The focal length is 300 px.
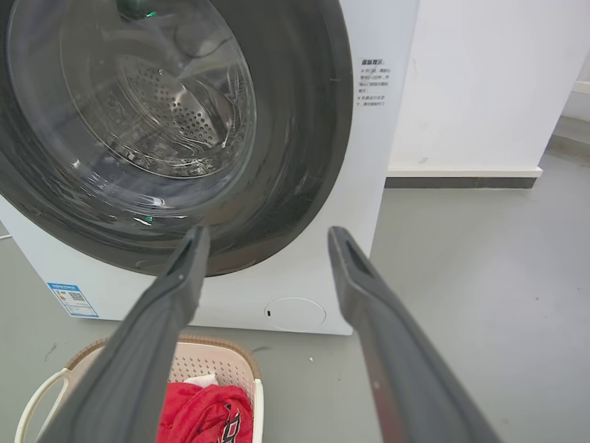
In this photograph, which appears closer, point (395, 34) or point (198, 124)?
point (395, 34)

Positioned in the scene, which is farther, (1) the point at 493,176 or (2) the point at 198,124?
(1) the point at 493,176

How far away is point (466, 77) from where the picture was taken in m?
0.973

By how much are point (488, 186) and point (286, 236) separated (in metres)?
1.094

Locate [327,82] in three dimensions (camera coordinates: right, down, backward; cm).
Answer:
(2.9, -12.9, -28.4)

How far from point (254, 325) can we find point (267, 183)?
0.378 metres

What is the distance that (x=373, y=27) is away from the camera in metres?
0.292

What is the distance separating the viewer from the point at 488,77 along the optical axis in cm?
97.3

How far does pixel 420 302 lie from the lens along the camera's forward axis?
76.1cm

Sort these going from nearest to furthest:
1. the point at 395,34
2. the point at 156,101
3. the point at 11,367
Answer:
1. the point at 395,34
2. the point at 156,101
3. the point at 11,367

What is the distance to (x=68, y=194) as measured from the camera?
1.384ft

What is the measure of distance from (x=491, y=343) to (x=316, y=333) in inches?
14.46

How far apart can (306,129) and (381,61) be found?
0.319 ft

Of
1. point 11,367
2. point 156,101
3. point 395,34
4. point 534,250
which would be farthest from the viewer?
point 534,250

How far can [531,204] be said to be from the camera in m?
1.089

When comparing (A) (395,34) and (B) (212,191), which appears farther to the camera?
(B) (212,191)

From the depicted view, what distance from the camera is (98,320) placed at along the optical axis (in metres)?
0.669

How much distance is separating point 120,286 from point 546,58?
129.9cm

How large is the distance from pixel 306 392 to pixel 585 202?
115.7cm

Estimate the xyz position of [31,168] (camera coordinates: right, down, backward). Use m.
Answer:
(-0.375, -0.076, -0.389)

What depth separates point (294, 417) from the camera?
21.18 inches

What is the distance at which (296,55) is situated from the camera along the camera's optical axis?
28.0cm

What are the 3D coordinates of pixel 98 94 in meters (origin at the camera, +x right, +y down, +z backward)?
(-0.279, -0.181, -0.400)
